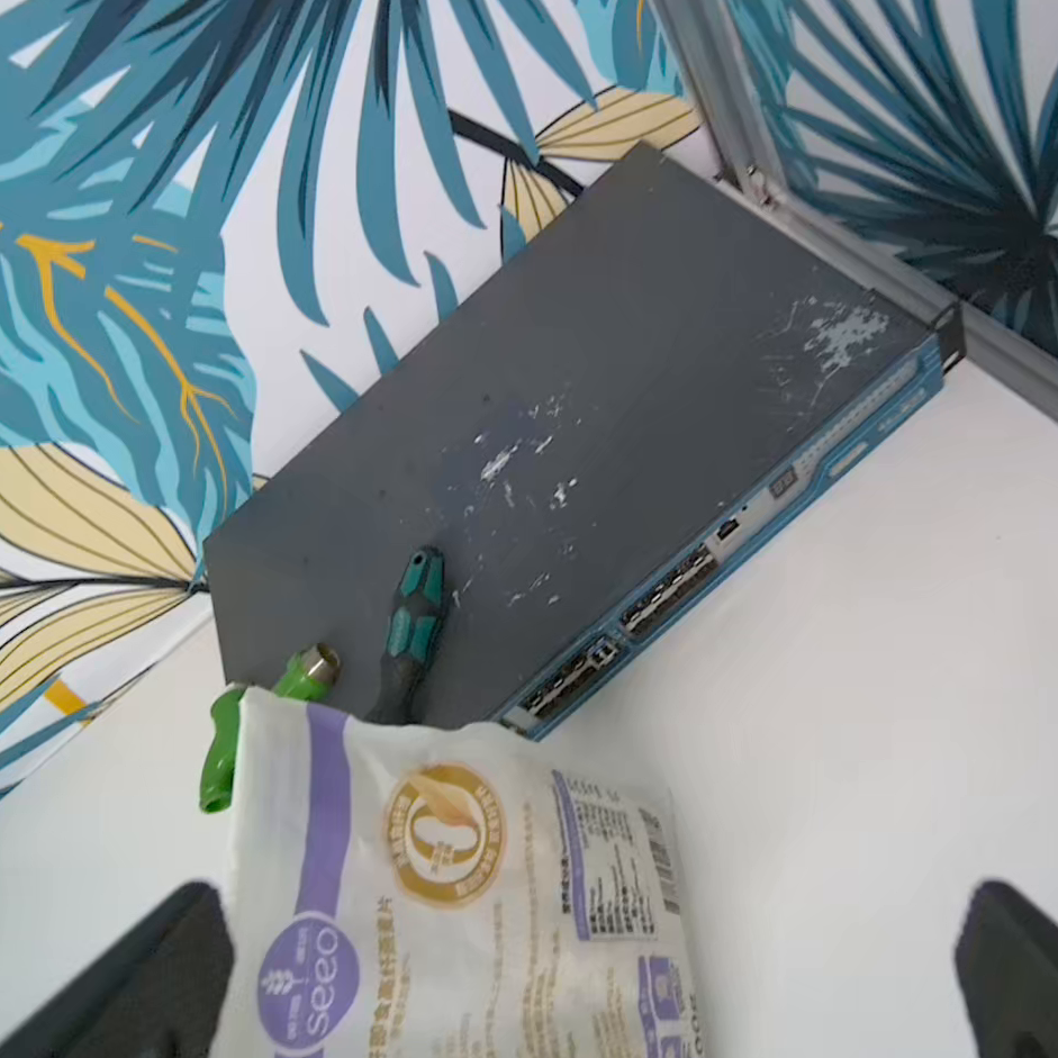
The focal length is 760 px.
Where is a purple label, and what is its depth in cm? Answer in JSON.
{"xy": [310, 965], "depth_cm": 20.7}
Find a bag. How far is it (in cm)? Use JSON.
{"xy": [461, 951], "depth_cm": 23.6}
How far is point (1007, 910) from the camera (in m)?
0.083
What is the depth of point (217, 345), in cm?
52.5
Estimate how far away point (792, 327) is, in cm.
41.4
